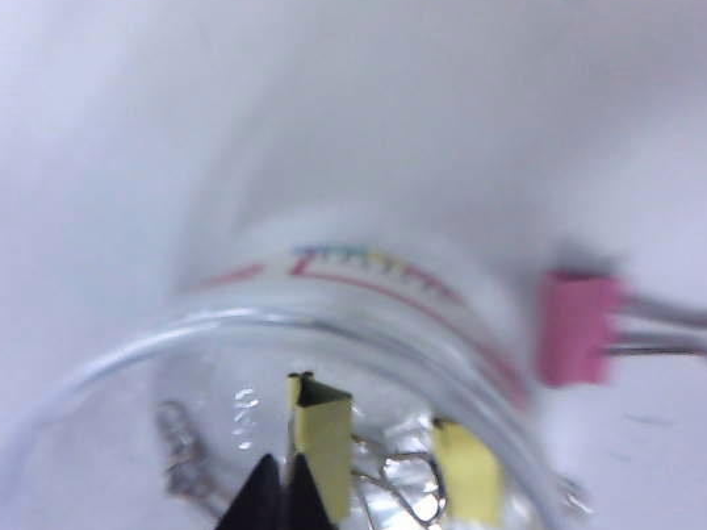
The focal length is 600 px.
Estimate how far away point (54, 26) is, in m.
0.147
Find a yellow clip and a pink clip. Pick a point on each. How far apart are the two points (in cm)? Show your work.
Yellow clip: pixel (319, 422), depth ≈ 11.7 cm
Pink clip: pixel (580, 304), depth ≈ 13.6 cm
Offset in the image plane ≈ 6.2 cm
Depth offset = 13.6 - 11.7 = 1.9 cm
Distance = sqrt(offset in the image plane^2 + depth offset^2) = sqrt(6.2^2 + 1.9^2) = 6.5 cm
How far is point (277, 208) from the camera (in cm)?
15.0
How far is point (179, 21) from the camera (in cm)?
14.3
